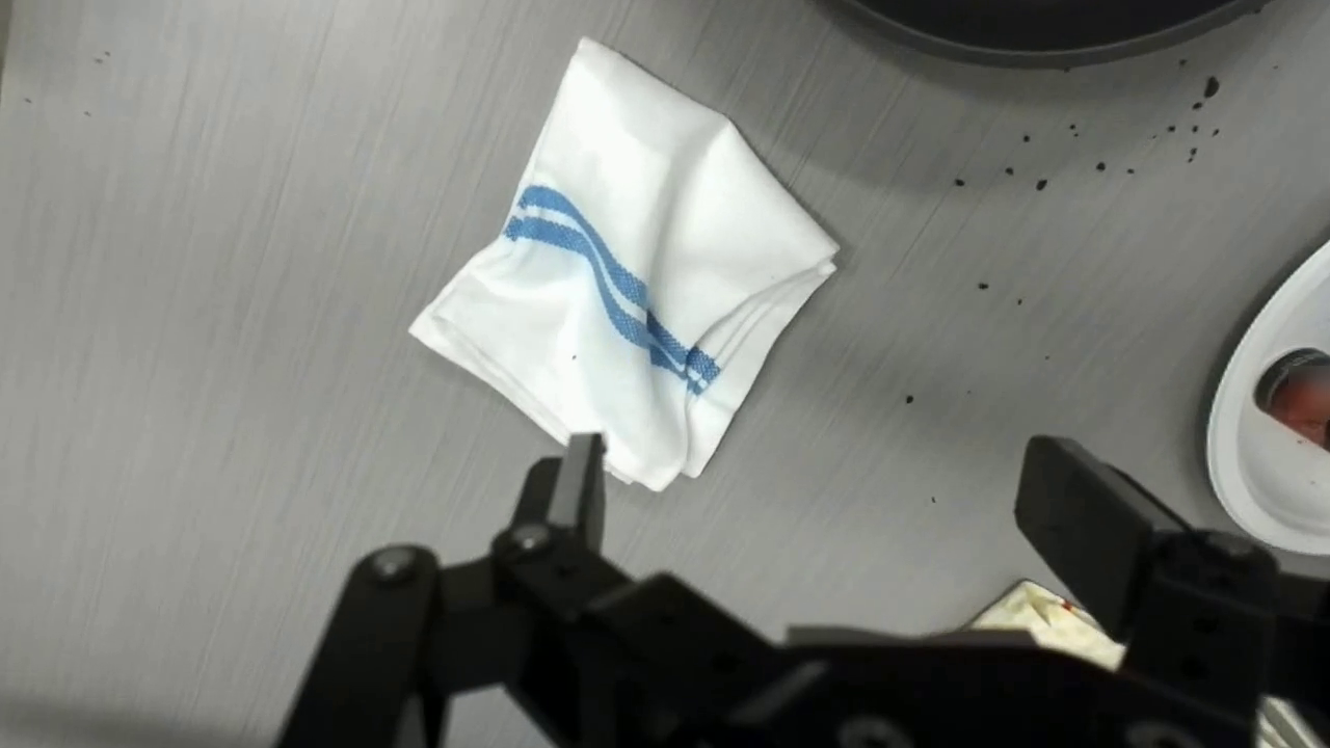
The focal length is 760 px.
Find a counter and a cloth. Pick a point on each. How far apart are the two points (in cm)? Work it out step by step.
Counter: pixel (261, 365), depth ≈ 36.4 cm
Cloth: pixel (634, 271), depth ≈ 32.1 cm
Difference in the image plane ≈ 18.4 cm
Depth difference = 36.4 − 32.1 = 4.3 cm
Total distance = √(difference in the image plane² + depth difference²) = √(18.4² + 4.3²) = 18.9 cm
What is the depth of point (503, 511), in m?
0.412
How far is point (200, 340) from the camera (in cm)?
35.7
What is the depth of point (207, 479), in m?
0.390
